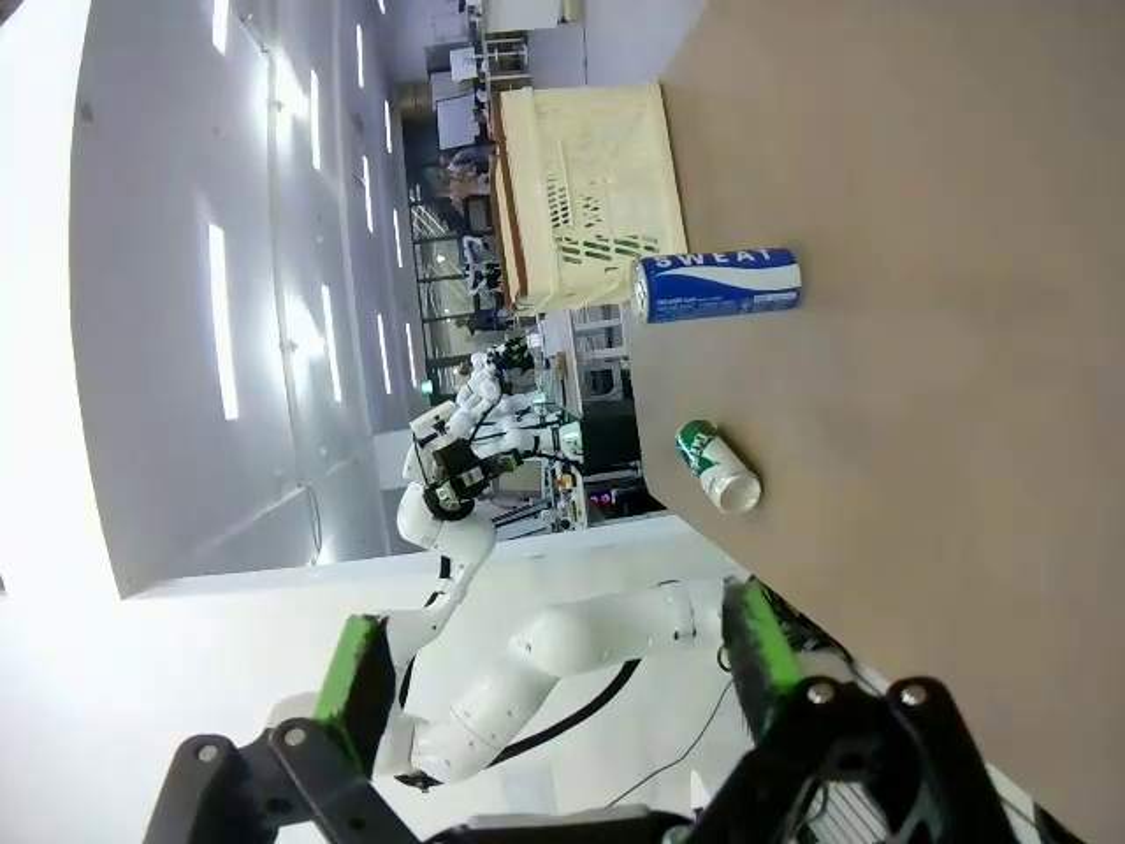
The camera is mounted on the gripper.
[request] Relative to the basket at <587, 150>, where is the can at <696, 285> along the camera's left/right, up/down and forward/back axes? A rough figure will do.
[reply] Right 7 centimeters, down 22 centimeters, back 23 centimeters
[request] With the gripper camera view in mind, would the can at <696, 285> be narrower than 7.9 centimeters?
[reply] Yep
